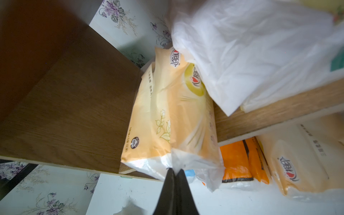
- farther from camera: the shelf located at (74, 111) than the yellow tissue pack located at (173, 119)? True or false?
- True.
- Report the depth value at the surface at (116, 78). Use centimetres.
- 26.9 cm.
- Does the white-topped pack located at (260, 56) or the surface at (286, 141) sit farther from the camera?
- The surface at (286, 141).
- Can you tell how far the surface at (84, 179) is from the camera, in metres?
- 0.599 m.
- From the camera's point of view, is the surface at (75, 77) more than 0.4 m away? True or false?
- False.
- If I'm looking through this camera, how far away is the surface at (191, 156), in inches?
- 3.2 in.
